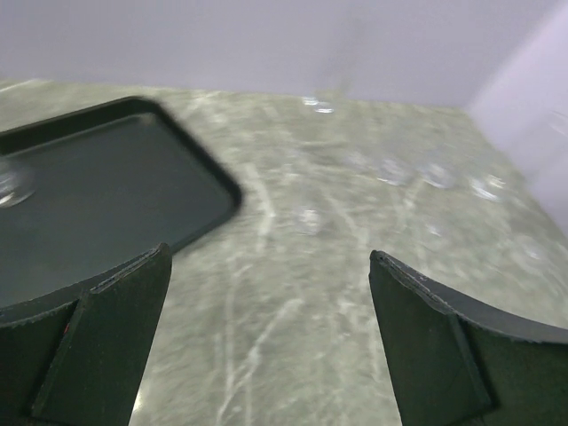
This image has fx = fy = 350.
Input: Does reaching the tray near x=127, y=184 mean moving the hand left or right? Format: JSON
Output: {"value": "left"}
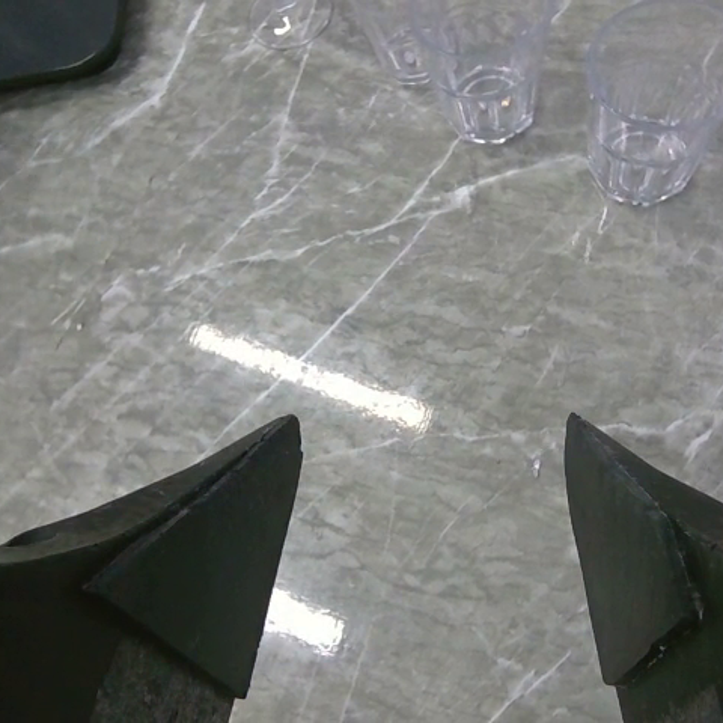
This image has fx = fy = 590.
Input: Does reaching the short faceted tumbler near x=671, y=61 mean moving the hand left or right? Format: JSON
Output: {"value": "right"}
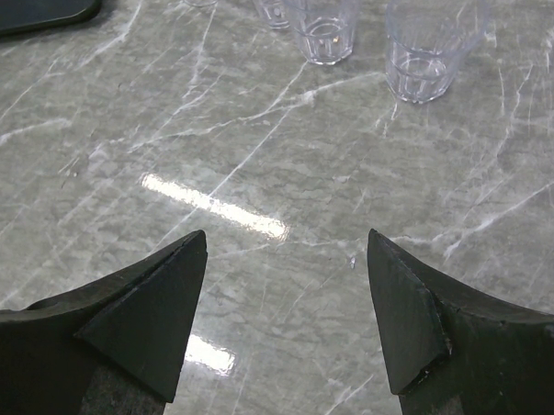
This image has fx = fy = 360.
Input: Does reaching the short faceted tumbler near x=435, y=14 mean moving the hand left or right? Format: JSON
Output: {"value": "right"}
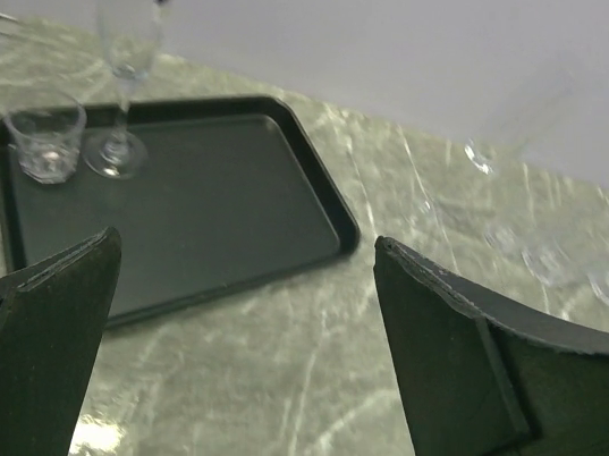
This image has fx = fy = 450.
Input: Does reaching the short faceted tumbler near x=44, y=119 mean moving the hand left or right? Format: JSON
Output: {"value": "left"}
